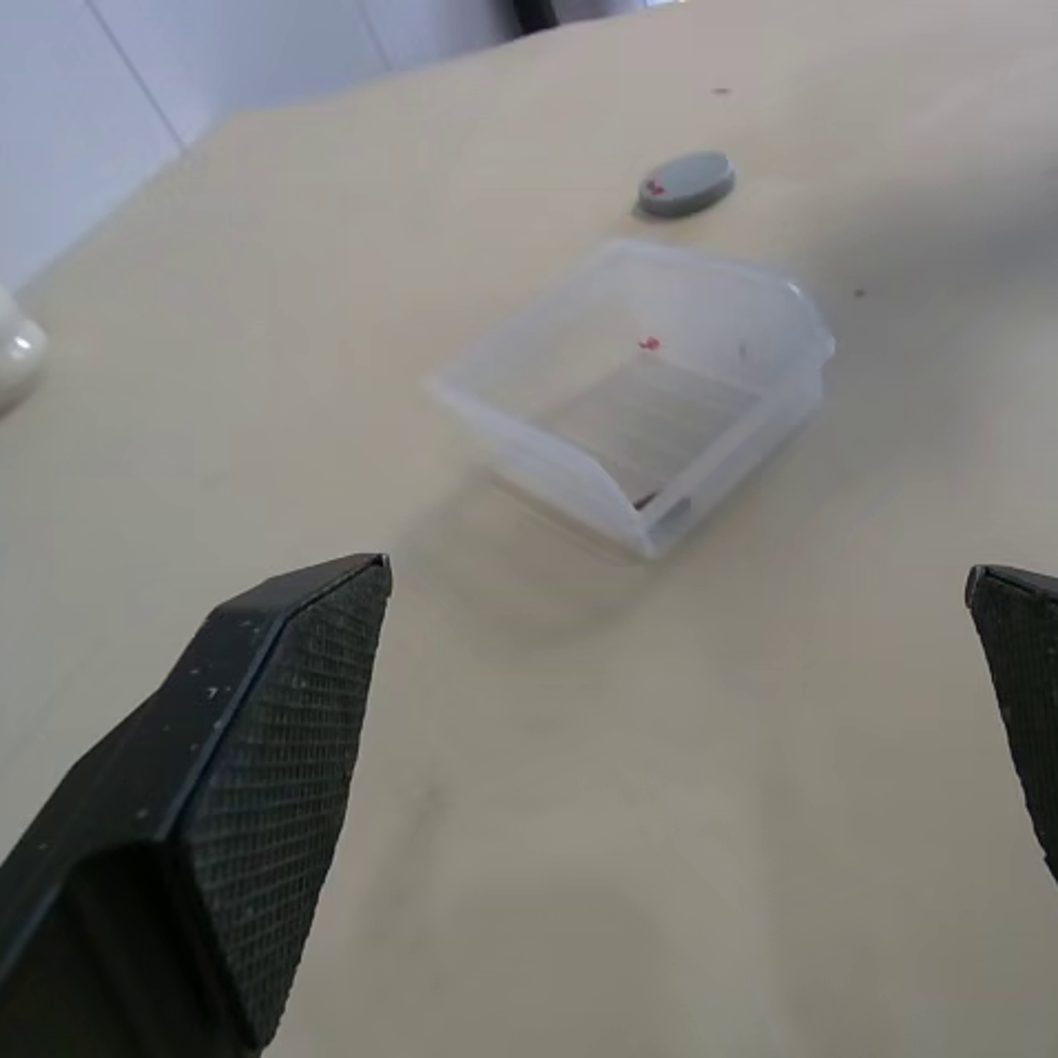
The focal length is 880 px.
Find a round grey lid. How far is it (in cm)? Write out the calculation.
Location: (687, 187)
Endpoints: (641, 200), (734, 169)
Apparent size = √((734 − 641)² + (200 − 169)²) = 98 px
Actual size ≈ 5.2 cm
Distance = focal length × actual size ÷ apparent size = 880 × 5.2 ÷ 98 = 46.7 cm
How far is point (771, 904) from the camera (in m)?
0.18
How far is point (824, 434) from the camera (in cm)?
30.0
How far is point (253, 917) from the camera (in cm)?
6.5
